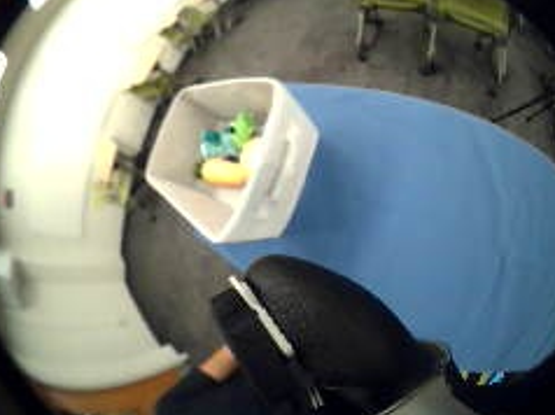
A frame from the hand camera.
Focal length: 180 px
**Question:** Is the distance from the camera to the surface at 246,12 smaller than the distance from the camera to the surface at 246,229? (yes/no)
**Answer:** no

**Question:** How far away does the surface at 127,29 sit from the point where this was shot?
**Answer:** 109.0cm

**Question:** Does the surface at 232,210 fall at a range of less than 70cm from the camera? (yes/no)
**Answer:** yes

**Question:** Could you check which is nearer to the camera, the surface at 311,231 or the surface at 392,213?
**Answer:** the surface at 392,213

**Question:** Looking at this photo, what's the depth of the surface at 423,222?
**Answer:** 25.2cm

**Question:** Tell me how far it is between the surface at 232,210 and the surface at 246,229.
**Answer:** 14.5cm

